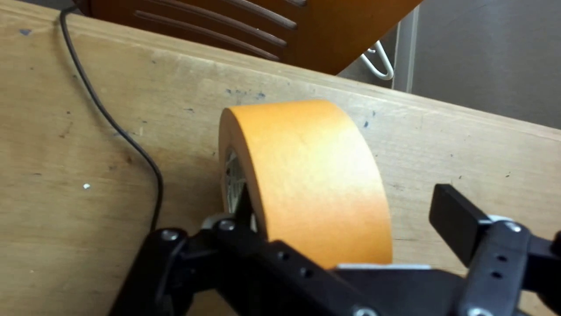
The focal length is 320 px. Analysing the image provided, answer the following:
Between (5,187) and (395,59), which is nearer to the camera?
(5,187)

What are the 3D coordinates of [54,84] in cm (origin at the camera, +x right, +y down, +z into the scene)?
(-13.8, -4.5, 19.4)

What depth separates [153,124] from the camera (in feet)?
0.687

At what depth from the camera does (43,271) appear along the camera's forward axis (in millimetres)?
189

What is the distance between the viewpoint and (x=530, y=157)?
0.300 meters

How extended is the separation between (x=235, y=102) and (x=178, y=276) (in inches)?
5.84

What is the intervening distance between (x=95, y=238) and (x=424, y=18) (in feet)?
3.644

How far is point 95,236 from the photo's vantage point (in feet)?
0.649

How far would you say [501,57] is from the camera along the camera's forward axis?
2.405 ft

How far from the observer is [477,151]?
11.15 inches

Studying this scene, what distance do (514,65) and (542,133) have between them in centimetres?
50.0

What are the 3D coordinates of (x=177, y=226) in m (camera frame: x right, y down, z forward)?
(-0.069, 0.044, 0.212)

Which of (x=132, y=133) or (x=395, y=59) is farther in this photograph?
(x=395, y=59)

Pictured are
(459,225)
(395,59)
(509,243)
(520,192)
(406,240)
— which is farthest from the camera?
(395,59)

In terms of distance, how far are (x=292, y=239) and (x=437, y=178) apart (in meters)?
0.199

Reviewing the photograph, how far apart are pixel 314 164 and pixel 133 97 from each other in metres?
0.139

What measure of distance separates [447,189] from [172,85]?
6.86 inches

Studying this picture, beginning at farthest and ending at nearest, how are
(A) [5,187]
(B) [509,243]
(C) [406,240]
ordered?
1. (C) [406,240]
2. (A) [5,187]
3. (B) [509,243]

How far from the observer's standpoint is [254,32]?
42.6 centimetres

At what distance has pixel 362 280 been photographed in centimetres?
9.1

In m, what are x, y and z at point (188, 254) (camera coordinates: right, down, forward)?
(-0.032, 0.032, 0.108)

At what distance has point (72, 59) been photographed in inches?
7.76

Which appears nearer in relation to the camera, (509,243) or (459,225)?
(509,243)
